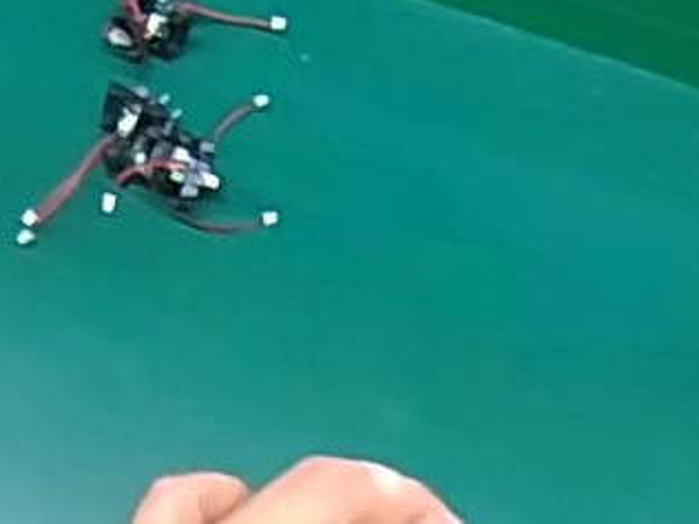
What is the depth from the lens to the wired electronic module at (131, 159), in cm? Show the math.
Edge pixels: (16, 233), (279, 216)
True size across the line of sight ≈ 9.2 cm
Size in pixels = sqrt((279 - 16)^2 + (233 - 216)^2) = 264 px
Focal length ≈ 1330 px
Distance from the camera = focal length * true size / size in pixels = 1330 * 9.2 / 264 = 46.3 cm
